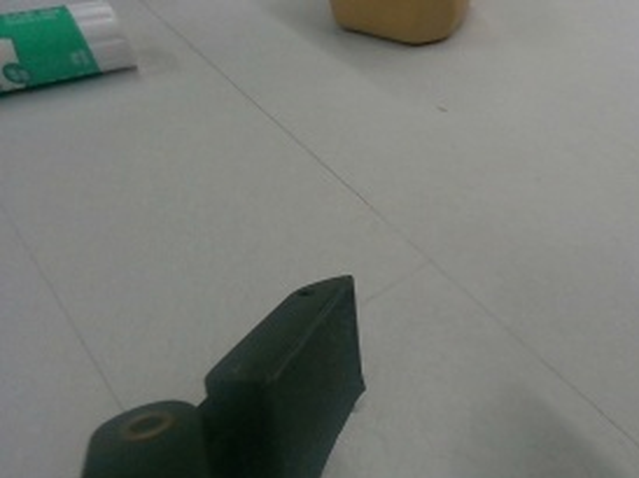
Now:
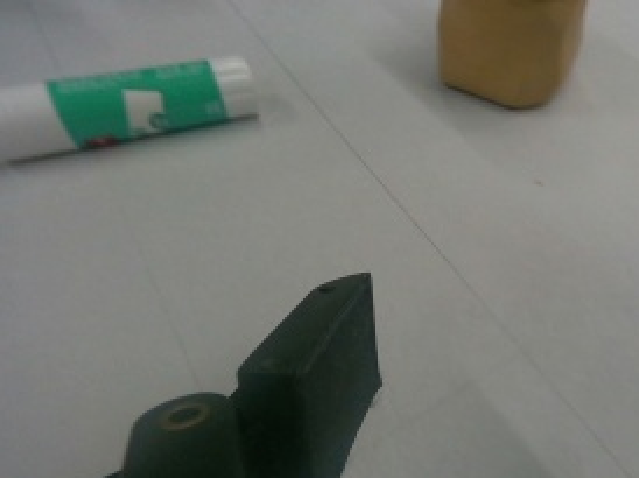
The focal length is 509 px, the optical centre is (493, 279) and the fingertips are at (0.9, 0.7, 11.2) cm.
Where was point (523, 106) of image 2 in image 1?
[424, 42]
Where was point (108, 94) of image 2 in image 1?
out of view
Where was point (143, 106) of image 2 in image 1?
out of view
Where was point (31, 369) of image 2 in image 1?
out of view
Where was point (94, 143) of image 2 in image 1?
out of view
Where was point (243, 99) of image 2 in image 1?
[113, 46]
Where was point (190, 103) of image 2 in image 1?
[51, 53]
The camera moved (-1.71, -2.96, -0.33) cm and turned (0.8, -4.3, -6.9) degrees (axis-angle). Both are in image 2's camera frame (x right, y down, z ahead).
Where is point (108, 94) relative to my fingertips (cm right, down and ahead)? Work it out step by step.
Match in image 1: out of view, so can't triangulate
Depth by eye ≈ 19.5 cm
Right of the camera ≈ -14.9 cm
Down from the camera ≈ -7.2 cm
Offset = (right, down, depth) - fingertips = (-14.9, -7.2, 19.5) - (0.9, 0.7, 11.2) = (-15.8, -7.9, 8.3) cm
Between the fingers? no
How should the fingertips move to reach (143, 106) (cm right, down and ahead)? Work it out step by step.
Match in image 1: out of view, so can't triangulate
Depth by eye ≈ 20.0 cm
Right of the camera ≈ -13.9 cm
Down from the camera ≈ -6.9 cm
Offset = (right, down, depth) - fingertips = (-13.9, -6.9, 20.0) - (0.9, 0.7, 11.2) = (-14.8, -7.6, 8.8) cm
Between the fingers? no
